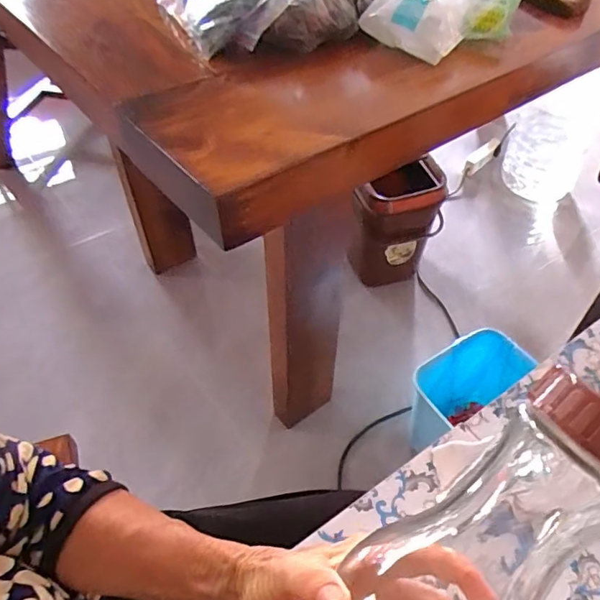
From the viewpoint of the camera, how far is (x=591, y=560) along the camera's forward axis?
0.42 meters

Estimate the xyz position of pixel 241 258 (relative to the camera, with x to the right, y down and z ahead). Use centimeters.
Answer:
(-13.9, -10.4, 137.7)

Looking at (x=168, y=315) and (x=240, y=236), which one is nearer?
(x=240, y=236)

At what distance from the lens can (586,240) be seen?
1.66m

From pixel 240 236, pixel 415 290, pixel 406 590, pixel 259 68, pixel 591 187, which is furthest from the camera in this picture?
pixel 591 187

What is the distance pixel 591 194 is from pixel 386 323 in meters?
0.84

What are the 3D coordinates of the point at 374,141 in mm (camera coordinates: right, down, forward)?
(80, -161, 544)

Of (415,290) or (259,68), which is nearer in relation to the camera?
(259,68)

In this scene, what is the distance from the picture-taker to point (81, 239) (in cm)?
153.6

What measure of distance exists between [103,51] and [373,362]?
88.4 centimetres

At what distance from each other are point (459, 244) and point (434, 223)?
0.22m

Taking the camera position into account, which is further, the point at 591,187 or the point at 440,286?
the point at 591,187

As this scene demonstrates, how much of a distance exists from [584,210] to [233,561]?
1.69m

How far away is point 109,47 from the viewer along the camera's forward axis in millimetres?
636

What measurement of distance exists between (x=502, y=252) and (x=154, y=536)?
160.9 cm

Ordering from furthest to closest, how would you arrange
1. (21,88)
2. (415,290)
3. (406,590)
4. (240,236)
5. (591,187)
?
1. (21,88)
2. (591,187)
3. (415,290)
4. (240,236)
5. (406,590)

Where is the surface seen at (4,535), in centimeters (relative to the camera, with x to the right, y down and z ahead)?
(-17.3, 14.1, 33.2)

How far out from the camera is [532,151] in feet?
5.21

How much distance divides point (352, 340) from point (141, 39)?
2.799 feet

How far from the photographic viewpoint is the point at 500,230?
5.500 ft

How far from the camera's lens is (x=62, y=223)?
1.58 m

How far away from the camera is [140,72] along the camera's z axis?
0.62 m

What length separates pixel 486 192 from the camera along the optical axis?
66.02 inches
